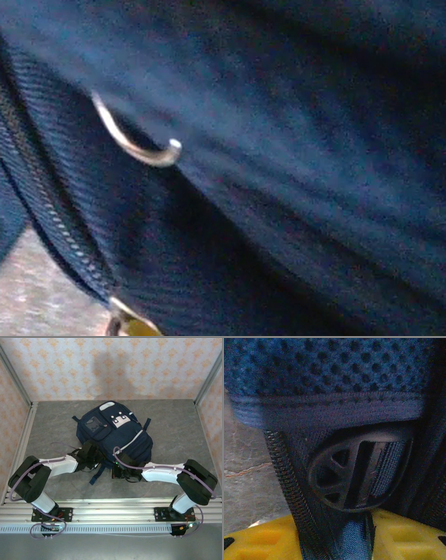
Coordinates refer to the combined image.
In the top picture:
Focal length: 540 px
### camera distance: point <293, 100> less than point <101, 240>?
yes

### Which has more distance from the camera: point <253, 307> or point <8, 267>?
point <8, 267>

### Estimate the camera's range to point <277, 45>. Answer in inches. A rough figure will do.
2 inches

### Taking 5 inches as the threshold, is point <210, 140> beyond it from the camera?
no

